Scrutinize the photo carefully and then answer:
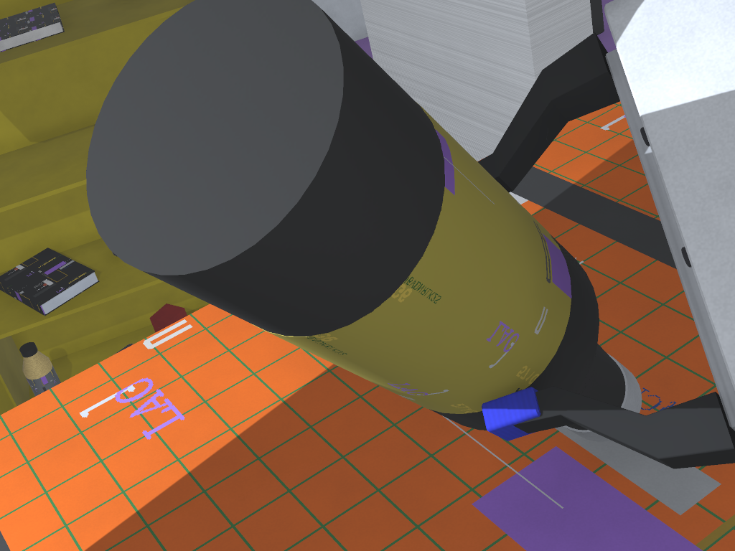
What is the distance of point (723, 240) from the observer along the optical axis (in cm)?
23.2

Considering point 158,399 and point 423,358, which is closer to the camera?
point 423,358

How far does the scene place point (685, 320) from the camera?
441mm

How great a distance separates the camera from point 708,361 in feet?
0.805

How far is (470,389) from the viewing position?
0.259 metres

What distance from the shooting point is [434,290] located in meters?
0.218

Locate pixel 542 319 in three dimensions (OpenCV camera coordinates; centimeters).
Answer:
(4.3, 1.1, 25.8)

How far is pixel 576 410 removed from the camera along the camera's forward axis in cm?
25.6

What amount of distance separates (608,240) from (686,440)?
10.71 inches

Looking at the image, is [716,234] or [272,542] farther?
[272,542]

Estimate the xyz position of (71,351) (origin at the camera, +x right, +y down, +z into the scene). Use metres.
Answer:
(-0.610, 0.156, 2.151)

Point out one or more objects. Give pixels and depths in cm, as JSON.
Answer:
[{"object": "bottle", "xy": [336, 214], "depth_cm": 18.6}]

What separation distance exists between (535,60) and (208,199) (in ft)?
3.516

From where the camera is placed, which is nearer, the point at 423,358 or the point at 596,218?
the point at 423,358

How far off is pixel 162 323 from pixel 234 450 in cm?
169.7

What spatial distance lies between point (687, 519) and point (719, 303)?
0.497 ft

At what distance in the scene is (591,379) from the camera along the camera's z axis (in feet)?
1.060

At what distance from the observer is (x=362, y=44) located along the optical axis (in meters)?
3.276
